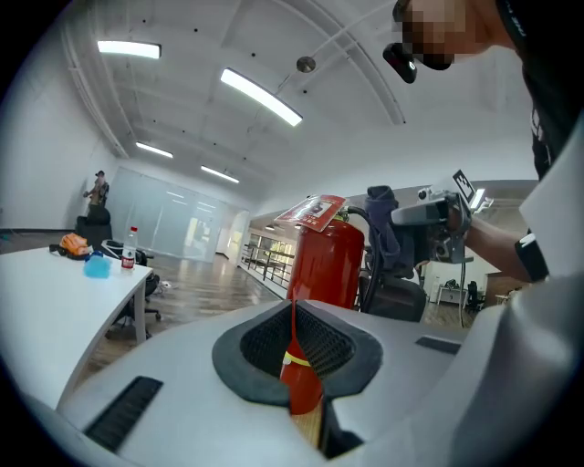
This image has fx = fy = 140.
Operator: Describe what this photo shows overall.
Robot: A wide fisheye view shows a large indoor room with a white ceiling, long lights and a shiny floor. A red cylinder with a label stands beyond the dark gripper jaws, and a white table with a few items is on the left. A person in dark clothing leans in from the right.
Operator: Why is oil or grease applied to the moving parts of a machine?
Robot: It reduces friction and wear between the parts.
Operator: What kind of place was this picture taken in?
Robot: A large indoor workspace
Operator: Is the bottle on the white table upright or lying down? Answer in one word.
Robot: Upright
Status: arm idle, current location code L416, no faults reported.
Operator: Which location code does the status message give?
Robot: L416
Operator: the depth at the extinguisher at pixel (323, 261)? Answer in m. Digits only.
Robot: 0.22
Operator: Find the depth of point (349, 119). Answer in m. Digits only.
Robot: 2.13
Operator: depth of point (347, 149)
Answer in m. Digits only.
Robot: 2.54
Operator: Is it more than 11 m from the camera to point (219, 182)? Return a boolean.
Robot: False
